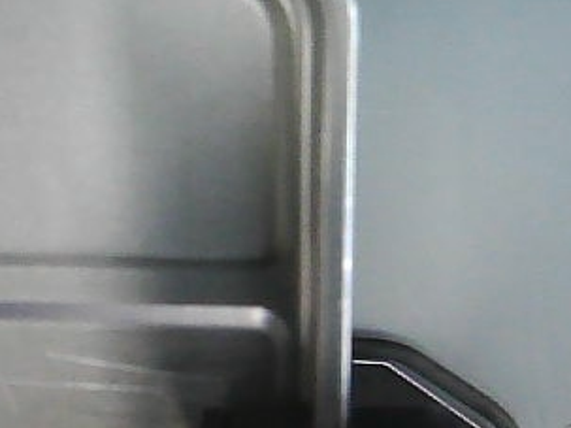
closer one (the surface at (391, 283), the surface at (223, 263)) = surface at (223, 263)
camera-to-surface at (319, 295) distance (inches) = 5
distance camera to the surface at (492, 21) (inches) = 38
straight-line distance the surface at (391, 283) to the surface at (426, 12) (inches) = 12
